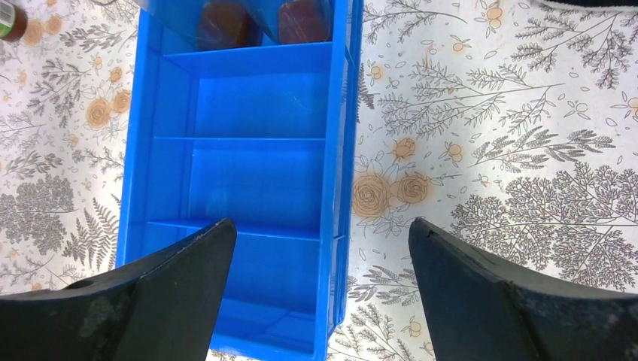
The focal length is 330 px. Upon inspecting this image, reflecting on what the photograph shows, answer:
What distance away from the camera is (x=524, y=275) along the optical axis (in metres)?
0.08

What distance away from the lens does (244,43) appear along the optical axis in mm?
318

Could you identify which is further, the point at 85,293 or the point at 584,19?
the point at 584,19

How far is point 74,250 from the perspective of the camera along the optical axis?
0.41 meters

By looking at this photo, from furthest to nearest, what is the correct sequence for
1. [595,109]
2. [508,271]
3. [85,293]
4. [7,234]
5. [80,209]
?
1. [7,234]
2. [80,209]
3. [595,109]
4. [508,271]
5. [85,293]

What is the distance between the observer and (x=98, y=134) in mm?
415

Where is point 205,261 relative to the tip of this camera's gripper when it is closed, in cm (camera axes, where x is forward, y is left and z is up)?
(-3.7, 4.0, -0.8)

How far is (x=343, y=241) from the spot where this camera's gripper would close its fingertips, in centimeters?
16.0

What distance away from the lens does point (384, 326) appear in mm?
304

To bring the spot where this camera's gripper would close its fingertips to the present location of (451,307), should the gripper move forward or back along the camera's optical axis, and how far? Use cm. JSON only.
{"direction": "back", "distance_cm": 4.9}

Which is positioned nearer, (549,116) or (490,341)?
(490,341)

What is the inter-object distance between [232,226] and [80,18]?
47.7cm

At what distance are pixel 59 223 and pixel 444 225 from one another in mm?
475

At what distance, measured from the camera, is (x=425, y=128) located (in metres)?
0.31

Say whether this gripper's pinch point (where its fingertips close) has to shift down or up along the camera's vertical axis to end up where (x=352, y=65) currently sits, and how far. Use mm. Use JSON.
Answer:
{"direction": "up", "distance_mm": 130}

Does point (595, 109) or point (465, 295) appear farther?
point (595, 109)

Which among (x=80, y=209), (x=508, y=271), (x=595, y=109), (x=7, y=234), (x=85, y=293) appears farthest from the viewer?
(x=7, y=234)

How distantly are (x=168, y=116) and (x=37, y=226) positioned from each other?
0.922 ft

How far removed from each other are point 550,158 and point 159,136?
1.169ft

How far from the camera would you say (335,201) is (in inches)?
9.71

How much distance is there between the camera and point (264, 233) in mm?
277

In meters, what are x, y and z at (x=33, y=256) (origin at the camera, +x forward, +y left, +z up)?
(0.432, 0.388, -0.096)

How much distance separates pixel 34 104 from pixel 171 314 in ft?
1.75

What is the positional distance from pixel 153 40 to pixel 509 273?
1.111ft

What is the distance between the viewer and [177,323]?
92mm

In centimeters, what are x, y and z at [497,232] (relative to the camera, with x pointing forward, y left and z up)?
(28.3, -15.3, -4.2)

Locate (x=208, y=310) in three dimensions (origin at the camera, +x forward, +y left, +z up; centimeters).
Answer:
(11.6, 4.1, -4.5)
